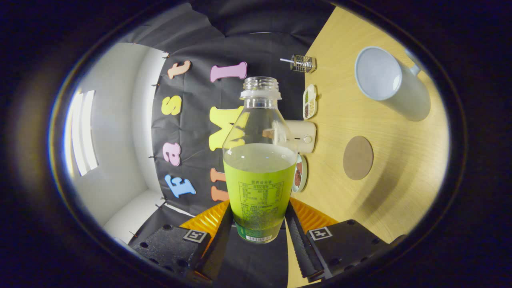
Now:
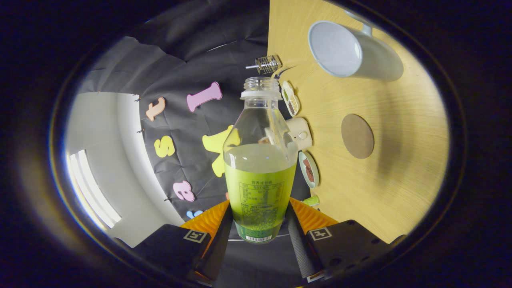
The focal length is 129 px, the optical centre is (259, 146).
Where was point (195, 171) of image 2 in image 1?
[190, 137]
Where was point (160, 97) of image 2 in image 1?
[187, 60]
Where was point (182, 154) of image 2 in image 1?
[185, 117]
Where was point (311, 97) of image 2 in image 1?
[331, 107]
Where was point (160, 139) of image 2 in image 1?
[170, 97]
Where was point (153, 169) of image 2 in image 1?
[151, 123]
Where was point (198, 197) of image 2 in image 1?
[183, 163]
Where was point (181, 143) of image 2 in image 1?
[189, 107]
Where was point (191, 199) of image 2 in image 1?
[175, 163]
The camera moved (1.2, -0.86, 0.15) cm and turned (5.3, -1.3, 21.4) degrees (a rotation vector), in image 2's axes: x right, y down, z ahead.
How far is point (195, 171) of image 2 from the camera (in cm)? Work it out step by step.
In image 1: (190, 137)
Lens distortion: too large to triangulate
Depth by eye ≈ 85.4 cm
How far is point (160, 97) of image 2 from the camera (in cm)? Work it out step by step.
In image 1: (187, 60)
Lens distortion: too large to triangulate
Depth by eye ≈ 75.1 cm
